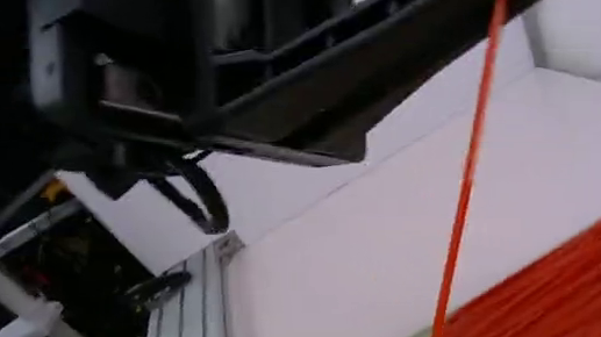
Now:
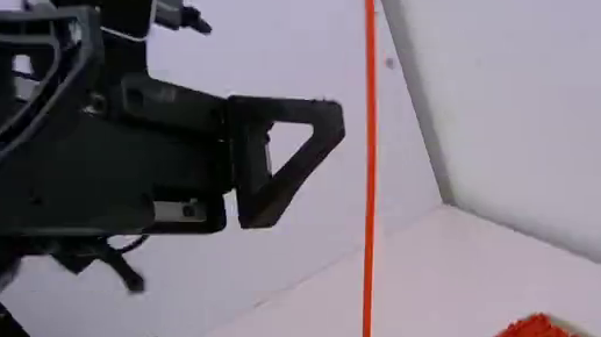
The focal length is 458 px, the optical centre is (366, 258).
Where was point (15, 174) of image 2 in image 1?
moved
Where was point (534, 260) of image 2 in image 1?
out of view
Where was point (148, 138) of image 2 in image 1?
moved
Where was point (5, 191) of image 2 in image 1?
moved
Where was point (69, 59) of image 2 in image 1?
moved
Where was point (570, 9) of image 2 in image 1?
out of view
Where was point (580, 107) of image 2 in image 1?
out of view
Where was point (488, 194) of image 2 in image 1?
[596, 47]
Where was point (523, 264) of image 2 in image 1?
out of view
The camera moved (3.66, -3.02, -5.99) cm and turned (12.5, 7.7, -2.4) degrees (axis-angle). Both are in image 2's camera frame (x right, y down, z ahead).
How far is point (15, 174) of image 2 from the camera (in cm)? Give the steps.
Match in image 1: it moved, so can't triangulate
Estimated depth ≈ 13.3 cm
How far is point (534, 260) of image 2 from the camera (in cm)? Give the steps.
Match in image 1: out of view, so can't triangulate
Estimated depth ≈ 69.2 cm
